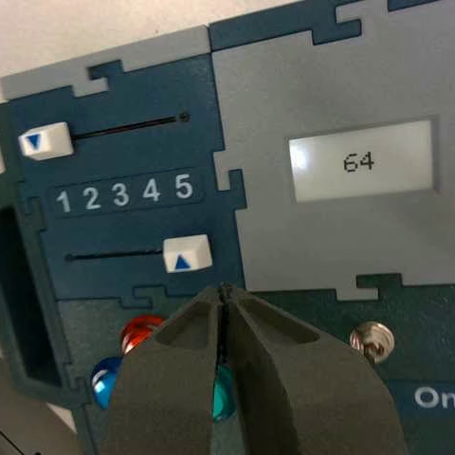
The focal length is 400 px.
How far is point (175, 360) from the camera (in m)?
0.080
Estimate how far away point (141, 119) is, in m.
0.168
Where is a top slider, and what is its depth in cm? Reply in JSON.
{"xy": [45, 142], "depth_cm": 16.6}
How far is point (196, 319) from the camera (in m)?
0.103
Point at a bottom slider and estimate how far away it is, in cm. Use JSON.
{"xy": [186, 252], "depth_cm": 16.3}
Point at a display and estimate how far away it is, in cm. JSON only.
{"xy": [362, 161], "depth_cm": 15.0}
